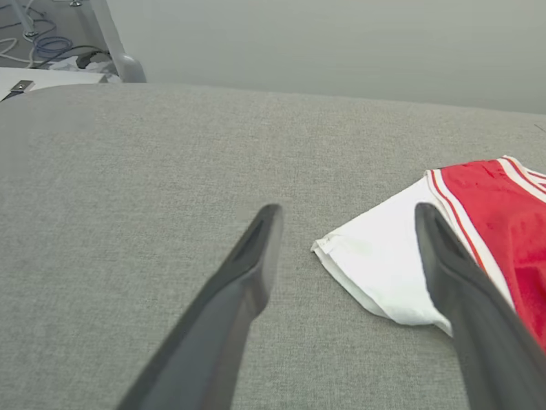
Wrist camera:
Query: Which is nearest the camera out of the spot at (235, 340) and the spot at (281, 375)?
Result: Closer: the spot at (235, 340)
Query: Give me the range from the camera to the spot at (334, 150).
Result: About 31.6 cm from the camera.
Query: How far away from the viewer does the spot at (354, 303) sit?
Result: 22.3 cm or so.
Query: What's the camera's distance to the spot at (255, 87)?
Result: Approximately 65.3 cm.
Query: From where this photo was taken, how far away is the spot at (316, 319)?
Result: The camera is 21.8 cm from the spot at (316, 319).
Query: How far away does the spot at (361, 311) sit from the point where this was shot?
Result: About 21.9 cm.
